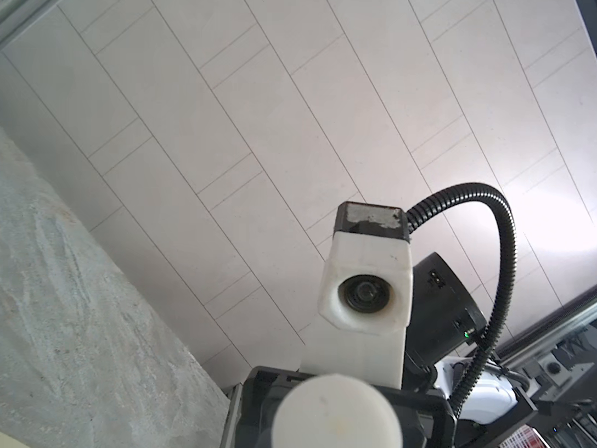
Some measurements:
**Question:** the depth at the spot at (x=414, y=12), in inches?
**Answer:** 26.2 in

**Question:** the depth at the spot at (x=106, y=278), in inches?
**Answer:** 24.5 in

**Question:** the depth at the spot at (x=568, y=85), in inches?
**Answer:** 27.3 in

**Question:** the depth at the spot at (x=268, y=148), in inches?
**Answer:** 27.8 in

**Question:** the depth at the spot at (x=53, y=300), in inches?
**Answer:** 19.9 in

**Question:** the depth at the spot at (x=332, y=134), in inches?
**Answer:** 27.7 in

